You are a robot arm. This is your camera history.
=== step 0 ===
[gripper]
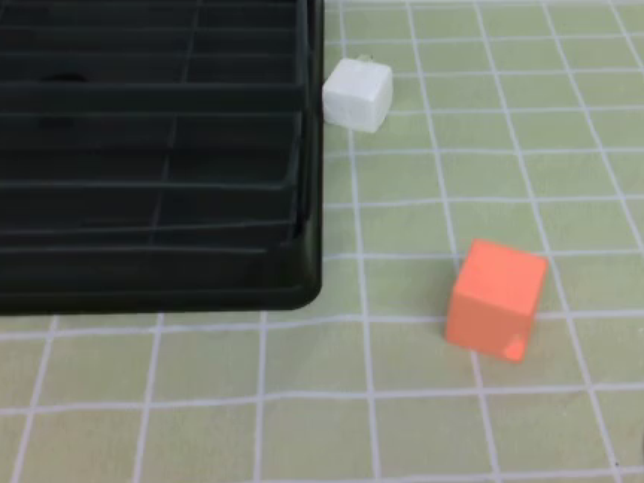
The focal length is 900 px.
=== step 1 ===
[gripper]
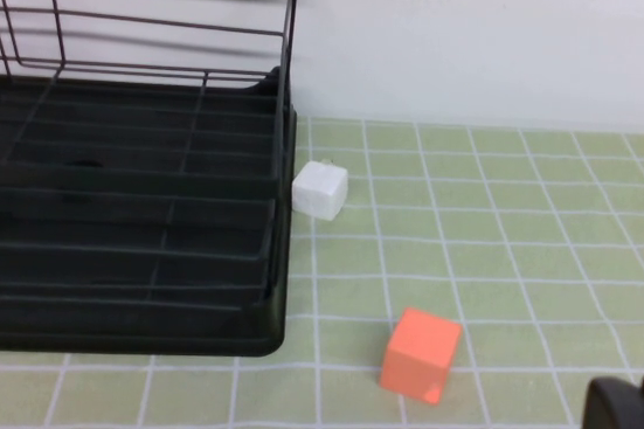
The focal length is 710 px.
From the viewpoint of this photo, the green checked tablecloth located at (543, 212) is 540 millimeters away.
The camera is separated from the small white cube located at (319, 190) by 502 millimeters.
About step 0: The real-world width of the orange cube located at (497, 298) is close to 36 millimeters.
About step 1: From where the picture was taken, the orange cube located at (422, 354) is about 386 millimeters away.
